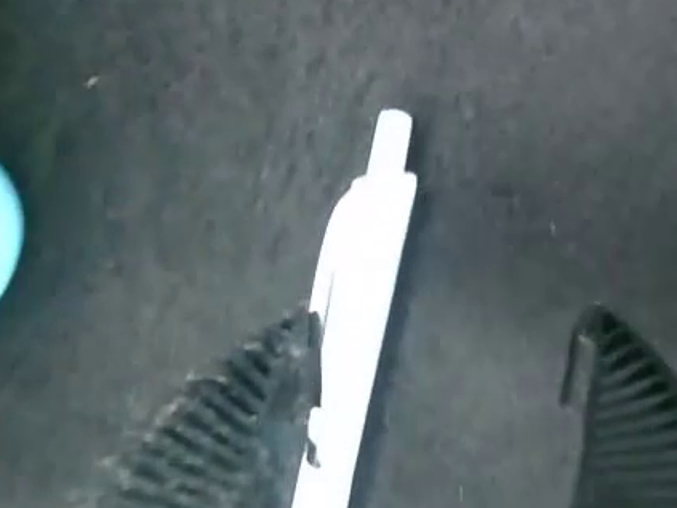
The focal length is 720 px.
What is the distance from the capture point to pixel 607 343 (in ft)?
0.366

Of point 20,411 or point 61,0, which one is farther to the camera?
point 20,411

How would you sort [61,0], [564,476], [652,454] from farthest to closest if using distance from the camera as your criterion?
[564,476] > [61,0] > [652,454]

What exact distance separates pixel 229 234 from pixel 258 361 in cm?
3.0

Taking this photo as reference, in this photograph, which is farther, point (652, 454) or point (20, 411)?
point (20, 411)

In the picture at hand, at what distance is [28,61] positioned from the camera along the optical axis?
0.124m

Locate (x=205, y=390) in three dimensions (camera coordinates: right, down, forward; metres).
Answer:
(-0.019, 0.020, 0.107)

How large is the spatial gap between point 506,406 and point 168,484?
0.078 metres

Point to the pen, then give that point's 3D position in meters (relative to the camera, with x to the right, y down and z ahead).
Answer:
(359,278), at (0.004, 0.004, 0.132)

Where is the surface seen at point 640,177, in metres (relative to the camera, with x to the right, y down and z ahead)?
(0.053, -0.013, 0.124)

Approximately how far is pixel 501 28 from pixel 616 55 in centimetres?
1.9

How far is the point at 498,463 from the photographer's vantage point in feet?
0.507

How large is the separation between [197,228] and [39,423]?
0.059 meters

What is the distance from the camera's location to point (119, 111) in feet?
0.414

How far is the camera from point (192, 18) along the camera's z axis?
11.8 cm

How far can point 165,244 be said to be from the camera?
0.136 meters

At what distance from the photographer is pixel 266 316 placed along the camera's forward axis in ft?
0.467

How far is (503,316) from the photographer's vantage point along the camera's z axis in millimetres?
138
